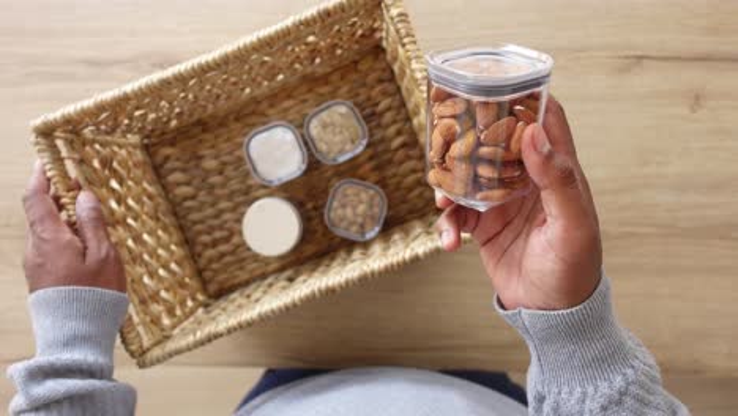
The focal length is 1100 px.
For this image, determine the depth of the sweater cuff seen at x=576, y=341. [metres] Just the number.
0.702
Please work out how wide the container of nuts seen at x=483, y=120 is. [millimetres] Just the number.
69
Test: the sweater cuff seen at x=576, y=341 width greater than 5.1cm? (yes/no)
yes
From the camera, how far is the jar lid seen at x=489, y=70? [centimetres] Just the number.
64.9
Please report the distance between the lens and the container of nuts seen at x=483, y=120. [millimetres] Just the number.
652
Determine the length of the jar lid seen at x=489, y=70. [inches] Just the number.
2.9
